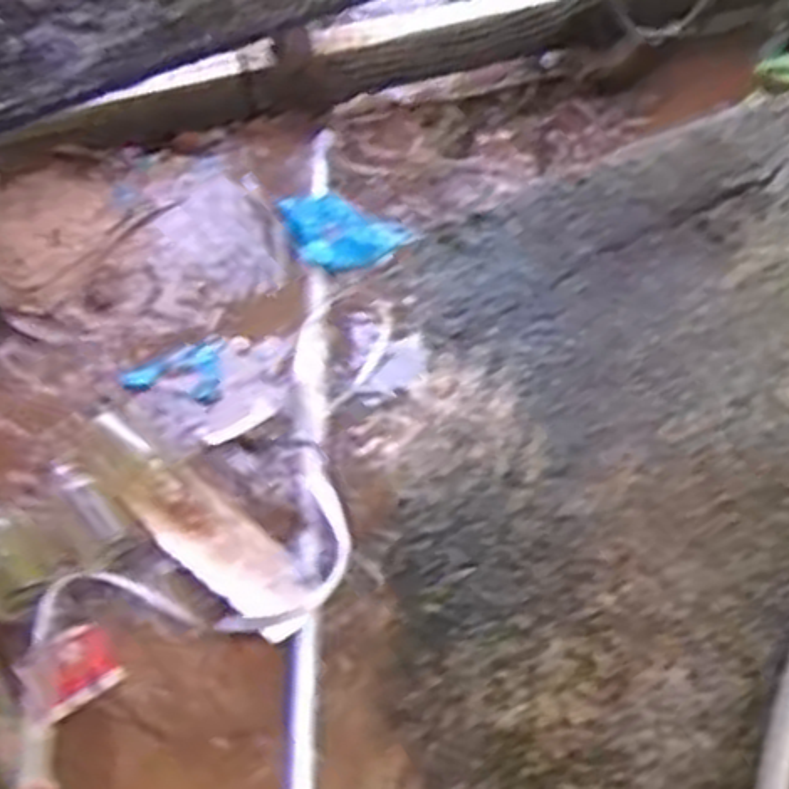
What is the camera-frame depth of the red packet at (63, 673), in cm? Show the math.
Opposite edges: (25, 695), (111, 641)
Physical size parallel to the image plane ≈ 8.3 cm
Size in pixels = √((111 − 25)² + (695 − 641)²) = 102 px
Focal length ≈ 1180 px
Distance from the camera = focal length × physical size / size in pixels = 1180 × 8.3 / 102 = 96.0 cm
